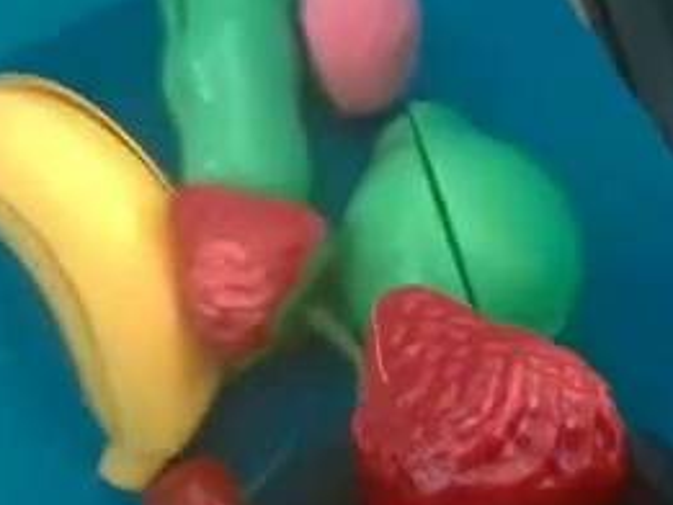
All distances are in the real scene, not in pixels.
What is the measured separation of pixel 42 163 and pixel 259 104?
0.141 ft

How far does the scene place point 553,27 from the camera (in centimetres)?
15.8

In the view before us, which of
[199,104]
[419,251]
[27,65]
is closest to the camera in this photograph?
[419,251]

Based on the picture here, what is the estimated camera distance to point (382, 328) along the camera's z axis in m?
0.097

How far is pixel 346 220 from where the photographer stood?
153 mm

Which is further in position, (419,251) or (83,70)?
(83,70)

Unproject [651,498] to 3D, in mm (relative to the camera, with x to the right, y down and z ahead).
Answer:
(31, 24, 79)

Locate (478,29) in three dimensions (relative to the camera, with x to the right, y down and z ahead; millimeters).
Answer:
(29, -45, 175)

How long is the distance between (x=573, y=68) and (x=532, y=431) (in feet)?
0.301

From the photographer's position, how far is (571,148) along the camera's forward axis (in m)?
0.161

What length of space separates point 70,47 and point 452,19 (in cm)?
8.8

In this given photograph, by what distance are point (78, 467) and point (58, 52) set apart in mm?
94

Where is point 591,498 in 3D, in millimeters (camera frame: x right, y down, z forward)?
(27, 26, 87)

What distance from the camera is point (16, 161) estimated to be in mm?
165

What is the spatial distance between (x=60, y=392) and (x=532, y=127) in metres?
0.114

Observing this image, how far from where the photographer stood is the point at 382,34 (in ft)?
0.584

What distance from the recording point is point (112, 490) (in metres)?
0.179

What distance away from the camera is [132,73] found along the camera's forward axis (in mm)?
201

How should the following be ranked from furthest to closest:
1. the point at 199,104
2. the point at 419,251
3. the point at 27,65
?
the point at 27,65 → the point at 199,104 → the point at 419,251

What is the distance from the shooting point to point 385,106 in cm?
18.2

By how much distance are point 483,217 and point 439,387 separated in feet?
0.213

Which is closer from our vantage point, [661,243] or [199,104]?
[661,243]

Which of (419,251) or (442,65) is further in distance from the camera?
(442,65)
